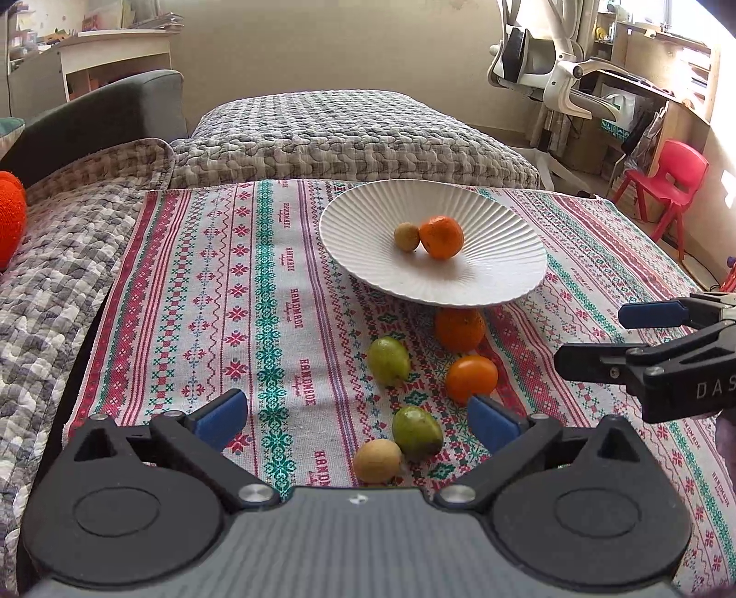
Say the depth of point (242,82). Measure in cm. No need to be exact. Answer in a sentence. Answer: It's 146cm away.
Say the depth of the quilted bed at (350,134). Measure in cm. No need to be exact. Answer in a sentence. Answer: It's 45cm away.
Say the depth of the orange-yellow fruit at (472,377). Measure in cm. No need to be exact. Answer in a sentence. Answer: It's 21cm away.
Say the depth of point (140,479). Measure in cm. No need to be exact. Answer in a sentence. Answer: It's 6cm away.
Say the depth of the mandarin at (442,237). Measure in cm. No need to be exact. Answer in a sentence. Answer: It's 30cm away.
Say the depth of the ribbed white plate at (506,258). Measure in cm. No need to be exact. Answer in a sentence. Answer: It's 30cm away.
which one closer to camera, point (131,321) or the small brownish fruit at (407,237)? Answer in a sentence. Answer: Point (131,321) sits closer.
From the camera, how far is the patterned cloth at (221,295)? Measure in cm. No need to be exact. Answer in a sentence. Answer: It's roughly 28cm from the lens.
